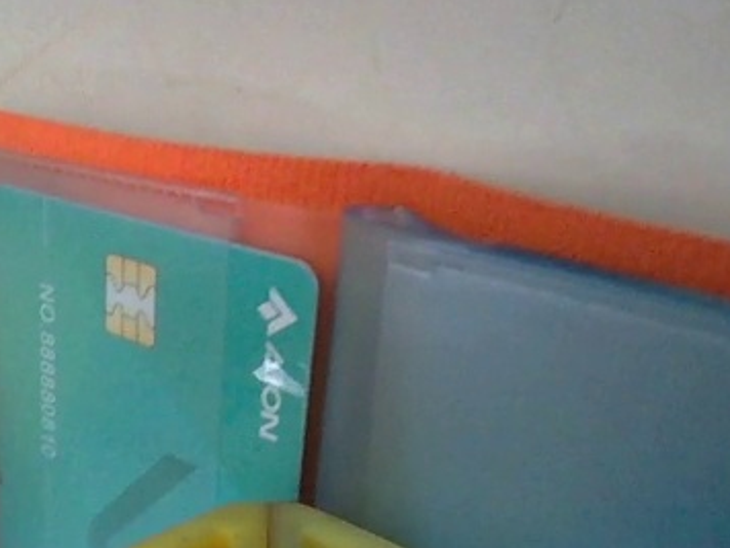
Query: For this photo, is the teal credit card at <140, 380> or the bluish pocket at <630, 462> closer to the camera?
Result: the bluish pocket
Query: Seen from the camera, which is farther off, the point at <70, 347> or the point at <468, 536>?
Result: the point at <70, 347>
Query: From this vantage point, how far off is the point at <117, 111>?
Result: 11.2 cm
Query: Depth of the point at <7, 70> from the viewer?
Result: 12.2 cm
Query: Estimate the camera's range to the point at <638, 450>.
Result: 8.1 cm
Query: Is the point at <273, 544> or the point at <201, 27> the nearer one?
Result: the point at <273, 544>
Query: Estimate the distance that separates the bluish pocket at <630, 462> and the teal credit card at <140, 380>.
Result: 6.0 cm
